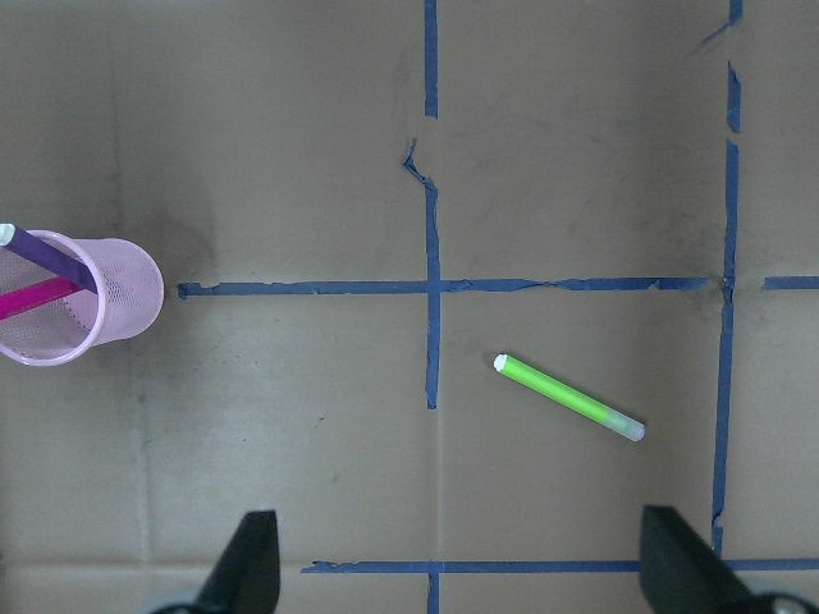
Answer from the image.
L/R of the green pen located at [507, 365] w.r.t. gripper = right
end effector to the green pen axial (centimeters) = 31.4
